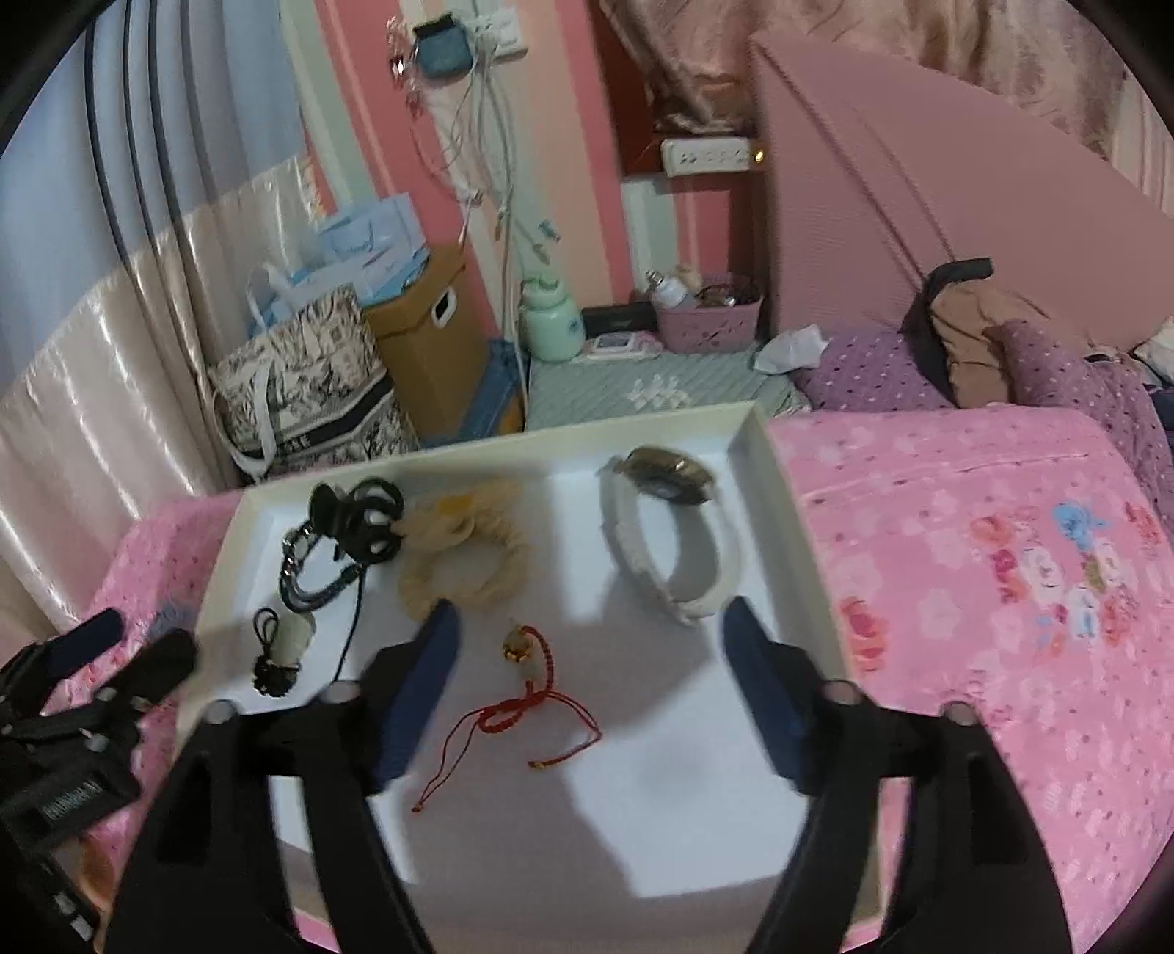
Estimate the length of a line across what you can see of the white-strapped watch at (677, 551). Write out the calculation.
Real span ≈ 7.8 cm
Opposite edges: (636, 449), (704, 617)
Span in the image = √((704 - 636)² + (617 - 449)²) = 181 px
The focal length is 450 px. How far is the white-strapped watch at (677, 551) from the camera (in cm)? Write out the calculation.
Distance = focal length · real span / span in the image = 450 · 7.8 / 181 = 19.4 cm
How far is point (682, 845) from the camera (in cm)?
12.6
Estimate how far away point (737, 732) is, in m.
0.150
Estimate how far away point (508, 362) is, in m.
0.879
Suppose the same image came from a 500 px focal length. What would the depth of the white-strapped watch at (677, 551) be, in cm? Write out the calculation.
Distance = focal length · real span / span in the image = 500 · 7.8 / 181 = 21.5 cm
